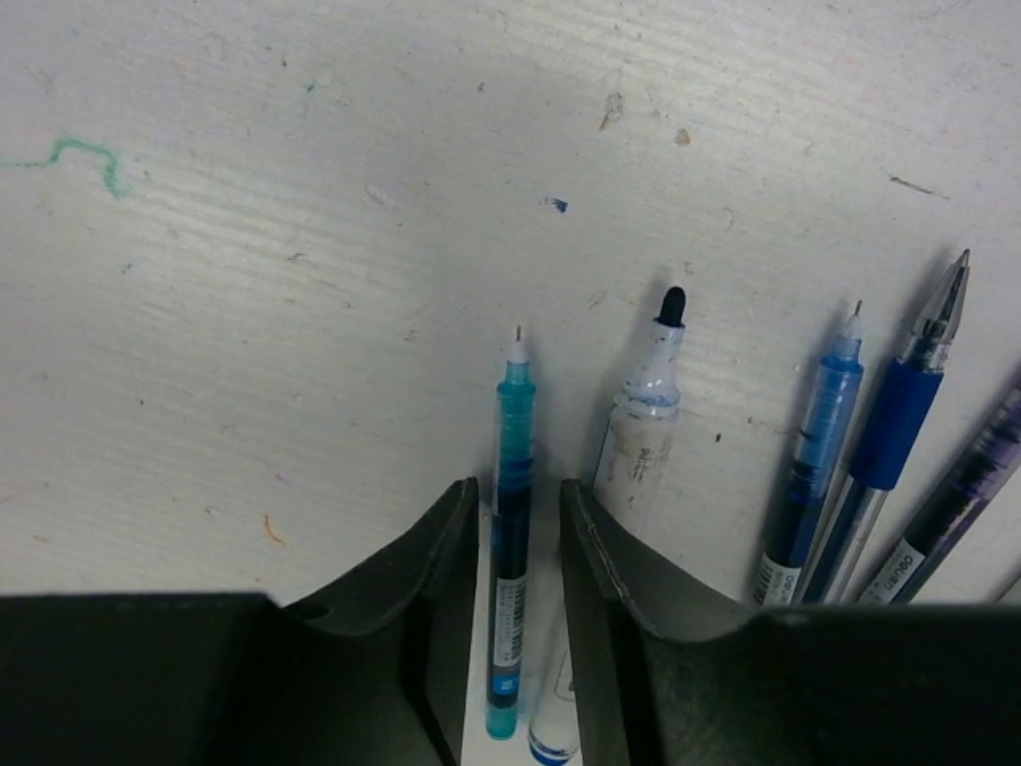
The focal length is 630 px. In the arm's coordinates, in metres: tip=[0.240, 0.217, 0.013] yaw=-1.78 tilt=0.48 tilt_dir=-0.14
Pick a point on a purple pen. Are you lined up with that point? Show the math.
Purple pen: at (991, 458)
Going straight down, the gripper lands at: (517, 468)
Offset right in the picture ≈ 0.110 m
Offset up in the picture ≈ 0.004 m
Picture right, in the arm's axes = (cos(yaw), sin(yaw)) = (cos(-1.78), sin(-1.78)) = (-0.208, -0.978)
Picture up, in the arm's axes = (-sin(yaw), cos(yaw)) = (0.978, -0.208)
Move = offset right * picture right + offset up * picture up = 0.110 * (-0.208, -0.978) + 0.004 * (0.978, -0.208) = (-0.019, -0.108) m
Target = tip + move = (0.240, 0.217) + (-0.019, -0.108) = (0.221, 0.109) m
Distance to move = sqrt((-0.019)^2 + (-0.108)^2) = 0.110 m
Lined up (within 0.02 m)? 0.110 >= 0.02, so no
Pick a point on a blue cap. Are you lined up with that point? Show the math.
Blue cap: at (501, 718)
Going straight down, the gripper lands at: (517, 468)
Offset right in the picture ≈ -0.004 m
Offset up in the picture ≈ -0.081 m
Picture right, in the arm's axes = (cos(yaw), sin(yaw)) = (cos(-1.78), sin(-1.78)) = (-0.208, -0.978)
Picture up, in the arm's axes = (-sin(yaw), cos(yaw)) = (0.978, -0.208)
Move = offset right * picture right + offset up * picture up = -0.004 * (-0.208, -0.978) + (-0.081) * (0.978, -0.208) = (-0.078, 0.021) m
Target = tip + move = (0.240, 0.217) + (-0.078, 0.021) = (0.162, 0.238) m
Distance to move = sqrt((-0.078)^2 + 0.021^2) = 0.081 m
Lined up (within 0.02 m)? 0.081 >= 0.02, so no
